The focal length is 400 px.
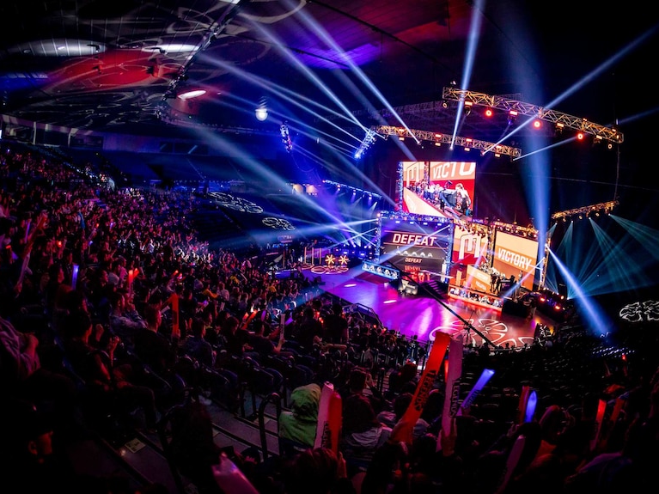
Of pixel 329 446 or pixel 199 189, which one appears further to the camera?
pixel 199 189

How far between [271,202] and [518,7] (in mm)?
23513

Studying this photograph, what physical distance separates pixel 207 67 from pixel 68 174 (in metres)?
13.0

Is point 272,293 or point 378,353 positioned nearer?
point 378,353

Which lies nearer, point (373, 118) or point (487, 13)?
point (487, 13)

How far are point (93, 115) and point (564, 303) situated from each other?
23.4 metres

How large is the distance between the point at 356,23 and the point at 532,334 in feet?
41.1

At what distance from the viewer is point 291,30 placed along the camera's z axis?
12371mm

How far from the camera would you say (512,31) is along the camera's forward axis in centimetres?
1165

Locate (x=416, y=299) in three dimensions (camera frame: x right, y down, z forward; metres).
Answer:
(4.16, 2.51, 19.34)

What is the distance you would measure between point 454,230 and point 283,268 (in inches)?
385

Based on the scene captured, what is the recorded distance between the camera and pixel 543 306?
1700 cm

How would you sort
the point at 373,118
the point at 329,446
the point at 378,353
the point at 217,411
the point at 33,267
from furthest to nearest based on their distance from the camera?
1. the point at 373,118
2. the point at 378,353
3. the point at 33,267
4. the point at 217,411
5. the point at 329,446

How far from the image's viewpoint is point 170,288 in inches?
326

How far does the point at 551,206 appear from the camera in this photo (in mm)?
16450

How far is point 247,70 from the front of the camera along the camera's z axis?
16.4 m

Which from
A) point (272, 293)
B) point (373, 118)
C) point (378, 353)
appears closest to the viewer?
point (378, 353)

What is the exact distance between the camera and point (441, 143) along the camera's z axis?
1899 centimetres

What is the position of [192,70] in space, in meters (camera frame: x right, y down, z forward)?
(-4.70, -6.09, 13.79)

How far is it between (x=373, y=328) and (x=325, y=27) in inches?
366

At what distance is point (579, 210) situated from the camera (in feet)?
48.0

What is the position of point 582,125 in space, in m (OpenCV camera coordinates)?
(7.57, -3.66, 12.14)

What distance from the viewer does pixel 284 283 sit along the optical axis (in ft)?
49.2
